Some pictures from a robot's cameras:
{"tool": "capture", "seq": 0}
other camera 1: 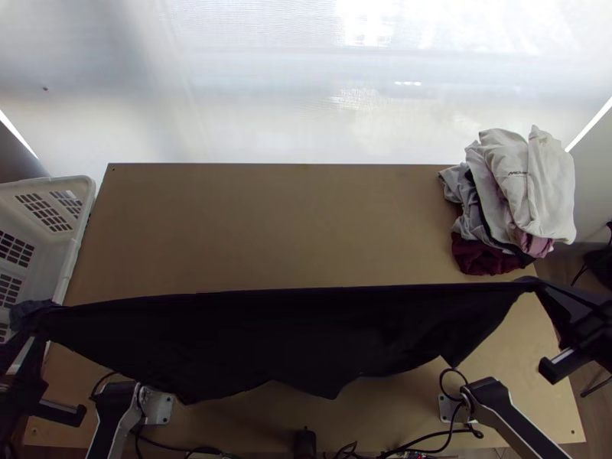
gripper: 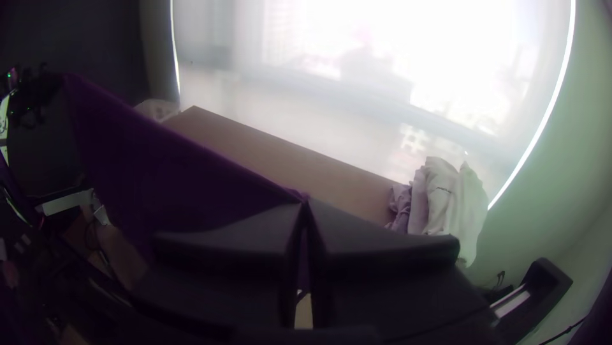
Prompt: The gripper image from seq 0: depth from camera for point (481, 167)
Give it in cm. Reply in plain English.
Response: Roughly 65 centimeters from the viewpoint.

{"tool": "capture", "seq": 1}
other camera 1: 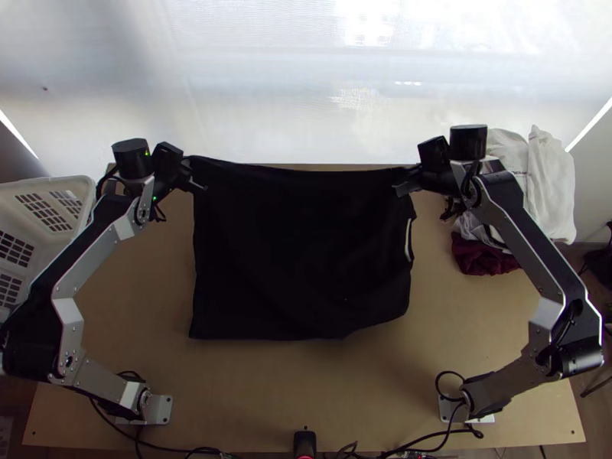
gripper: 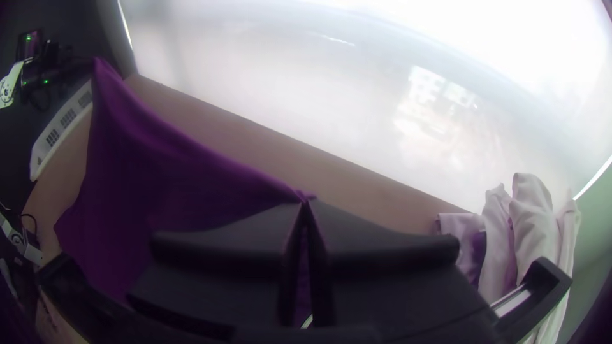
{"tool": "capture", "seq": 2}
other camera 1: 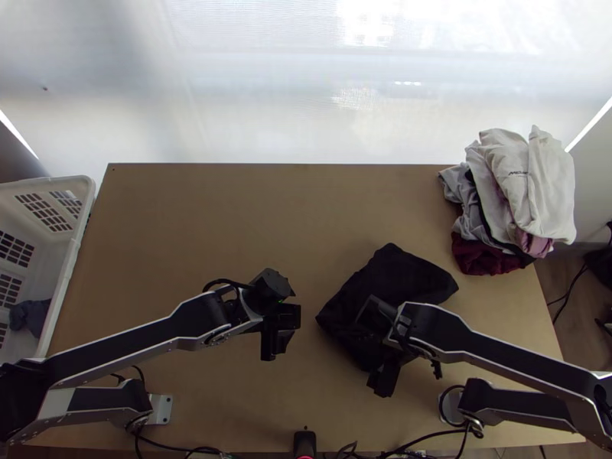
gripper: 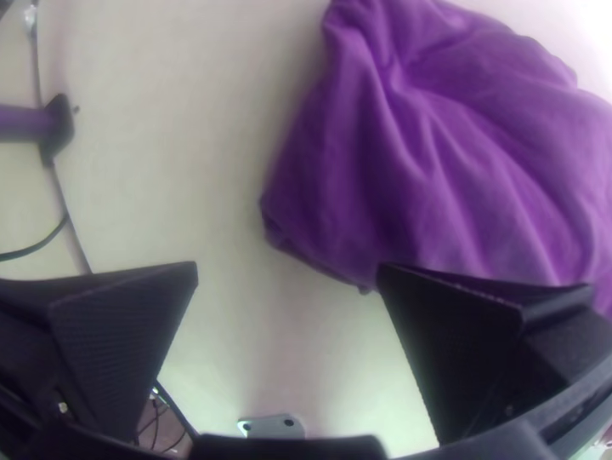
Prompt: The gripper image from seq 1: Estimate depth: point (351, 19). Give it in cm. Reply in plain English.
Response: Estimated at 33 centimeters.

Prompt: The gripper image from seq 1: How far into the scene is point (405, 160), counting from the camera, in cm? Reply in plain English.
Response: Estimated at 46 centimeters.

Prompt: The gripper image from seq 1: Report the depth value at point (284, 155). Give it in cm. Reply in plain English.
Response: Its depth is about 40 centimeters.

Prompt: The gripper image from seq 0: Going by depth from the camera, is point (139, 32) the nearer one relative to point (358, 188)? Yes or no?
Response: no

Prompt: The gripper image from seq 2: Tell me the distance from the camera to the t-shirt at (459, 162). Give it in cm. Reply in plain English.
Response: It's roughly 10 centimeters from the lens.

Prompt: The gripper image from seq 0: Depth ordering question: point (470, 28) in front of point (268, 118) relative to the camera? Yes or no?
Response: yes

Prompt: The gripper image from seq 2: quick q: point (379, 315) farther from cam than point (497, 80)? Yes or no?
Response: yes

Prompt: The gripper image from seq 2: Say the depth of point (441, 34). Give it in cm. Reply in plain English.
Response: Estimated at 10 centimeters.

